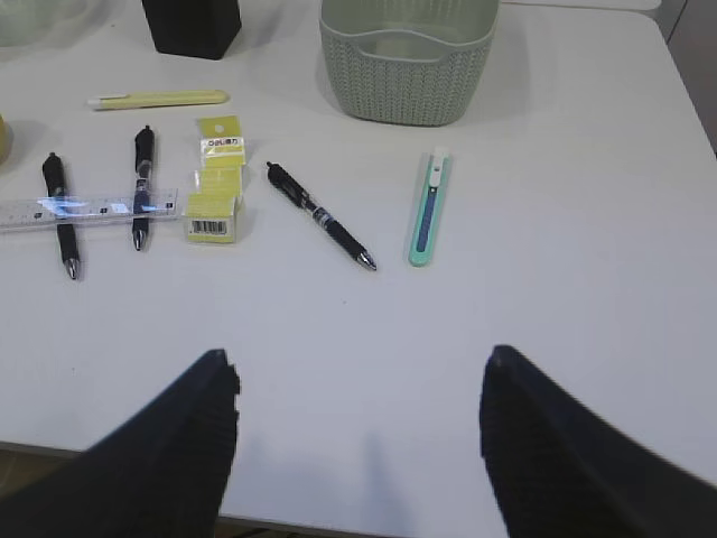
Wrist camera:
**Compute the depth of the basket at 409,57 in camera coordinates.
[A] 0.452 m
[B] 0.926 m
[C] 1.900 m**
A

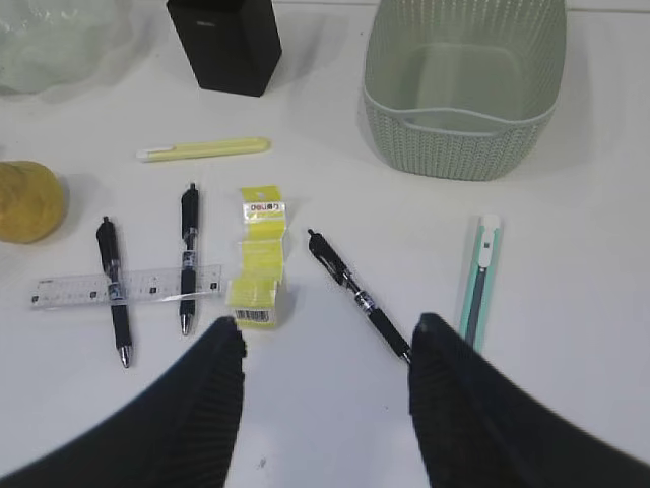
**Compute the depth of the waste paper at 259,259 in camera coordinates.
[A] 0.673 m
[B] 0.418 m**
B

